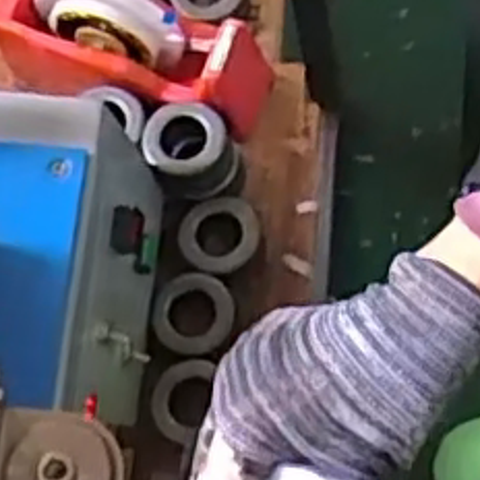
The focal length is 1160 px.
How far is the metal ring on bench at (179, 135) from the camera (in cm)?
87.6
